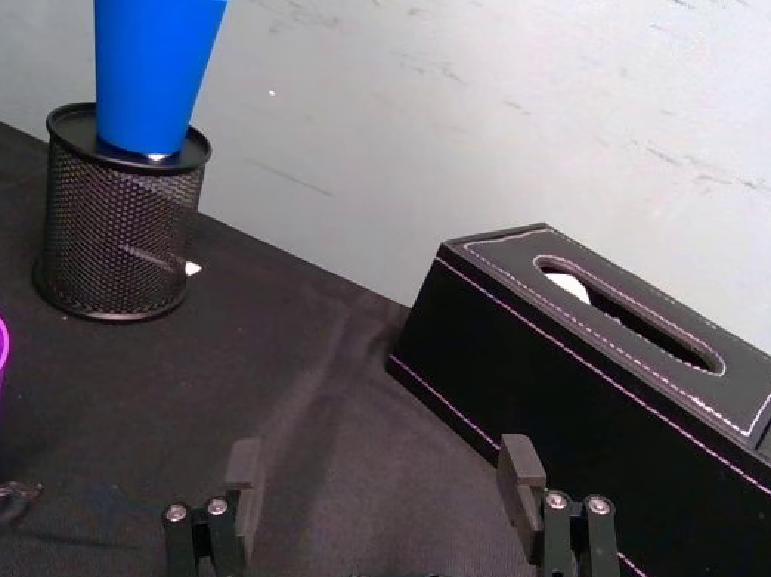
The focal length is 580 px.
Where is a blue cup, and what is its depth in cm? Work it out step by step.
Location: (157, 21)
Endpoints: (94, 46), (202, 78)
Apparent span = √((202 - 94)² + (78 - 46)²) = 113 px
Actual span ≈ 5.2 cm
Depth = focal length × actual span / apparent span = 580 × 5.2 / 113 = 26.7 cm
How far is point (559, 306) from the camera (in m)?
0.301
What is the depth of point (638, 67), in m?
0.557
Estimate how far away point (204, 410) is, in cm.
29.2
